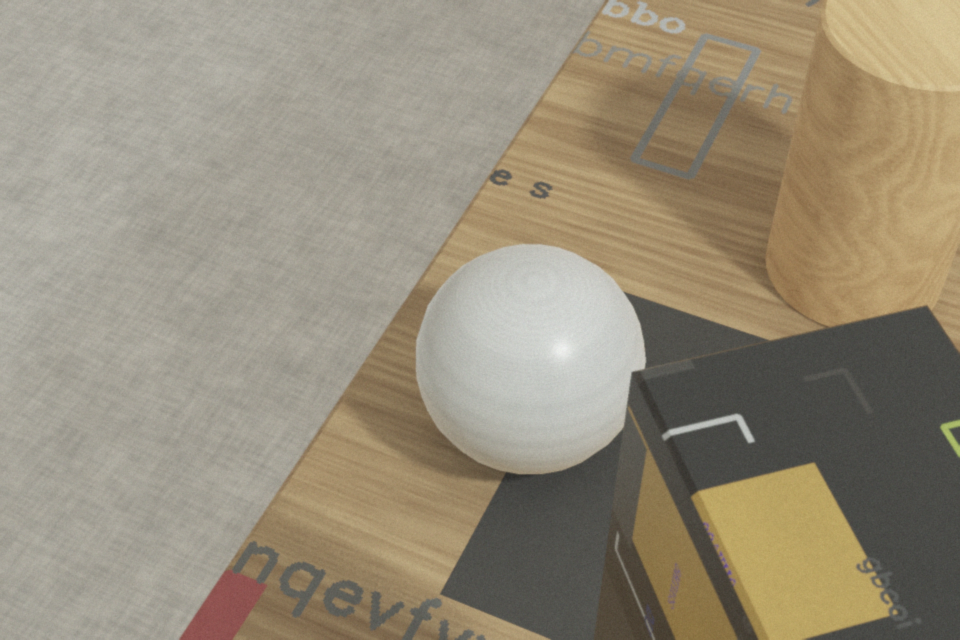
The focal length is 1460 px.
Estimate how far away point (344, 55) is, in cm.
168.3
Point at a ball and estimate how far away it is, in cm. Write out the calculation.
Pixel: (528, 358)
Opposite edges: (489, 466), (566, 251)
Size in pixels = √((566 - 489)² + (466 - 251)²) = 228 px
Actual size ≈ 5.5 cm
Depth = focal length · actual size / size in pixels = 1460 · 5.5 / 228 = 35.2 cm
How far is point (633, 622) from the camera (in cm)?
20.5
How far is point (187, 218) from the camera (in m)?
1.502
